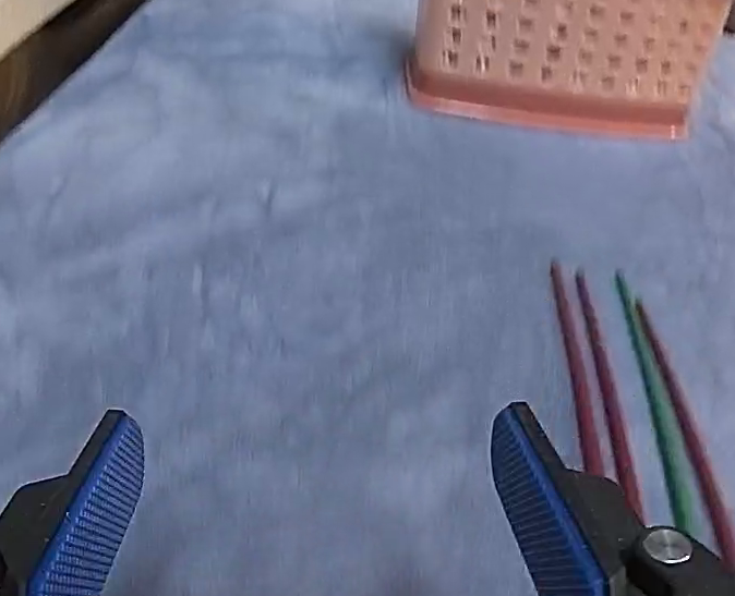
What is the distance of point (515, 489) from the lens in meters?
0.110

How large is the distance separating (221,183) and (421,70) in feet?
0.451

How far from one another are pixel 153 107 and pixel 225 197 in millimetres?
92

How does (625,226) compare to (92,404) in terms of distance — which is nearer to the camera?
(92,404)

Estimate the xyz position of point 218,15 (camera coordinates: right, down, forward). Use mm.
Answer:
(-104, -199, 437)

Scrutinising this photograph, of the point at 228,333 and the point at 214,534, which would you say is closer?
the point at 214,534

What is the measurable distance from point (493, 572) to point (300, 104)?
267 mm

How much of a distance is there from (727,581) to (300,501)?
0.512 ft

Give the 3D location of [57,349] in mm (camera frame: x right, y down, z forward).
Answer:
(-118, 21, 237)

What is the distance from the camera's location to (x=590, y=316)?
0.276 metres

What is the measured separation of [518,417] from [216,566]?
12.1cm

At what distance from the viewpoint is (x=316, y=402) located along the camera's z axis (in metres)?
0.236

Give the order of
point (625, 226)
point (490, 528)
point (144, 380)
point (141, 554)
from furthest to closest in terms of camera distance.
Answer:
1. point (625, 226)
2. point (144, 380)
3. point (490, 528)
4. point (141, 554)

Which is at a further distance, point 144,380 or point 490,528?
point 144,380

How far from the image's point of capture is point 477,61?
357mm

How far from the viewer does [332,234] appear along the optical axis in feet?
0.965

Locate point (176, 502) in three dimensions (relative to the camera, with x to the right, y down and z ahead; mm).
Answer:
(-60, 67, 203)

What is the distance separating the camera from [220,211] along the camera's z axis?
11.69 inches

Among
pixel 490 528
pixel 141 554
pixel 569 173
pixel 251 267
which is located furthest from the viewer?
pixel 569 173

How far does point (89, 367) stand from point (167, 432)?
4.1 centimetres

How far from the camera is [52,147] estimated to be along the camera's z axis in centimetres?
31.8

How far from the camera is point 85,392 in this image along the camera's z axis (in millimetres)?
225

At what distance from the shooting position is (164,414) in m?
0.225
